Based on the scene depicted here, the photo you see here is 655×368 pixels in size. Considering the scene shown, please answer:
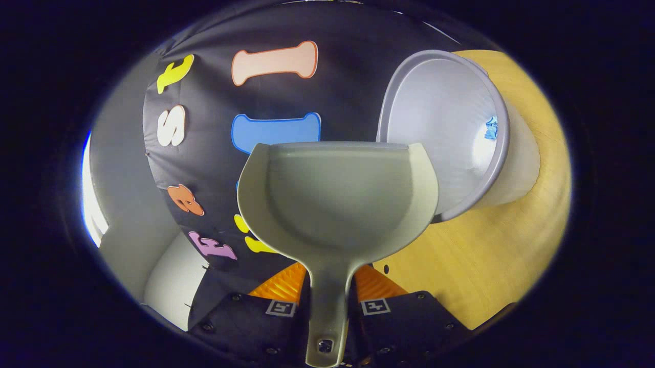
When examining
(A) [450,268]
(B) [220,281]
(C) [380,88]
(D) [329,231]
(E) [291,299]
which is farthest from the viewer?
(B) [220,281]

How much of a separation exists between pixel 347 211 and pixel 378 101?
0.502m

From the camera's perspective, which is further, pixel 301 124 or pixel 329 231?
pixel 301 124

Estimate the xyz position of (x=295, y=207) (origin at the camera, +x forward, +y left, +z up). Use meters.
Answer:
(0.167, 0.035, -0.023)

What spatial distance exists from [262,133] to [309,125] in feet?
0.536

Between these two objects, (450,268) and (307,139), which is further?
(307,139)

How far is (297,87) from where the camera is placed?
1.436ft

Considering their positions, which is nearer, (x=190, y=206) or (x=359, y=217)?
(x=359, y=217)

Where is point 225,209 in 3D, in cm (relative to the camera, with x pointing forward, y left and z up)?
(62.4, 46.0, -10.8)

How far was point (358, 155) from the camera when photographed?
0.181m

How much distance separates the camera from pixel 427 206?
125mm

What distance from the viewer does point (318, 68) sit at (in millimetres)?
409

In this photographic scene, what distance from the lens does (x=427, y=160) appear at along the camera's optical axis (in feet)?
0.483

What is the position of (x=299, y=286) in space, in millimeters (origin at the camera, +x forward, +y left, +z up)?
(88, 19, -73)

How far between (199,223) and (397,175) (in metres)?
0.943

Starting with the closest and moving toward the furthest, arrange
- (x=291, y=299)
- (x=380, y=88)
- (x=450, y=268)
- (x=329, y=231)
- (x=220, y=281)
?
(x=291, y=299), (x=329, y=231), (x=450, y=268), (x=380, y=88), (x=220, y=281)

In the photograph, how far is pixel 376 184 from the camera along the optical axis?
0.553 feet

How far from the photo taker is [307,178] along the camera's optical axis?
0.588 feet

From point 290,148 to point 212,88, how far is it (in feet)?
1.911

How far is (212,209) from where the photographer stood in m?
0.622

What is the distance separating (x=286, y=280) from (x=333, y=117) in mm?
528

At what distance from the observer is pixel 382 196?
0.163 metres

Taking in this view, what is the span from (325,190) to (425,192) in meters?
0.102
